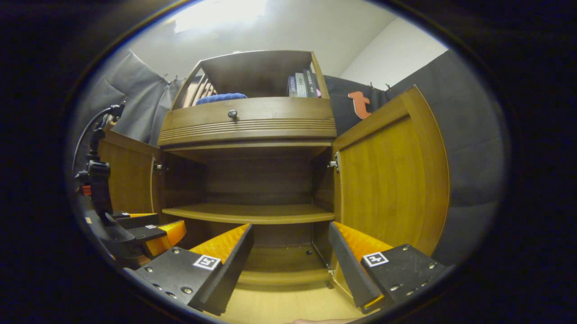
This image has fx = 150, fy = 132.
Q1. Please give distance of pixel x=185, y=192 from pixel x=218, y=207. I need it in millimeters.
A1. About 157 mm

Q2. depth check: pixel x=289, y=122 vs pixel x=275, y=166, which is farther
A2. Pixel x=275, y=166

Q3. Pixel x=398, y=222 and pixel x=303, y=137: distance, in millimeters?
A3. About 298 mm

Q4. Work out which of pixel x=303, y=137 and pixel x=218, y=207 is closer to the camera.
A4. Pixel x=303, y=137

